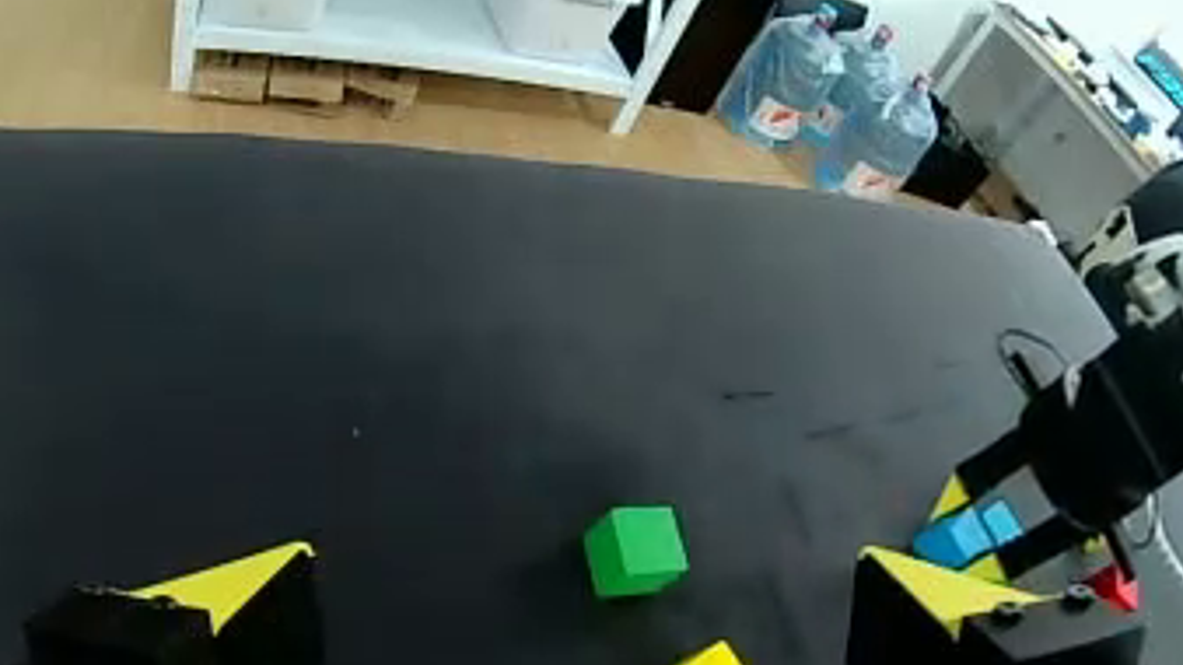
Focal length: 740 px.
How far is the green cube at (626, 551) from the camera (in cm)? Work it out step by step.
True span ≈ 3.8 cm
Endpoints: (590, 559), (680, 541)
Span in the image = sqrt((680 - 590)^2 + (559 - 541)^2) = 92 px
Distance from the camera = focal length * true span / span in the image = 740 * 3.8 / 92 = 30.6 cm
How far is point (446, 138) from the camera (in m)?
1.625
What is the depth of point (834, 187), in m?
2.112
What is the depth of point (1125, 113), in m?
2.002
